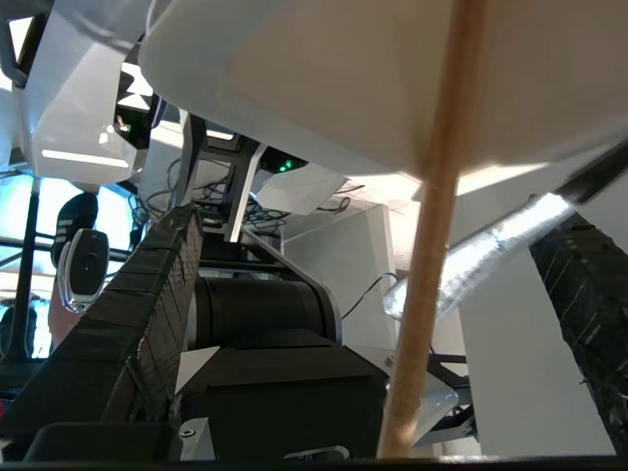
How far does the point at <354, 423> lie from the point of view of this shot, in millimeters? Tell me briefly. In camera coordinates, the point at <354, 423> has a depth of 375 millimeters.
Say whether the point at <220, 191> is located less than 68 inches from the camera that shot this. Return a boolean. True
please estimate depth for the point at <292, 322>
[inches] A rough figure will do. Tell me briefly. The point at <292, 322> is at a depth of 18 inches.
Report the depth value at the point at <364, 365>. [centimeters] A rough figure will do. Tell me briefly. The range from the camera to the point at <364, 365> is 42 centimeters.
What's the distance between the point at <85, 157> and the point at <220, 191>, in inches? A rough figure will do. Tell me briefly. From the point at <85, 157> to the point at <220, 191> it is 9 inches.
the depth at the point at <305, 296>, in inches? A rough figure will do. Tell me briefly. Measured from the camera, the point at <305, 296> is 19 inches away.
